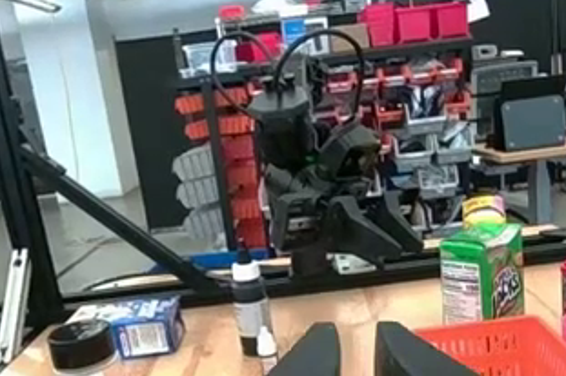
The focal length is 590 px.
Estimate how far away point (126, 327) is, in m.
0.632
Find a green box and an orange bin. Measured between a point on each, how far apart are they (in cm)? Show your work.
Green box: at (483, 289), depth ~ 47.5 cm
Orange bin: at (512, 349), depth ~ 47.3 cm
Offset in the image plane ~ 5.4 cm
Depth offset = 47.5 - 47.3 = 0.2 cm
Straight-line distance = sqrt(offset in the image plane**2 + depth offset**2) = sqrt(5.4**2 + 0.2**2) = 5.4 cm
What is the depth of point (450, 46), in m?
2.193
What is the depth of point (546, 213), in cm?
261.8
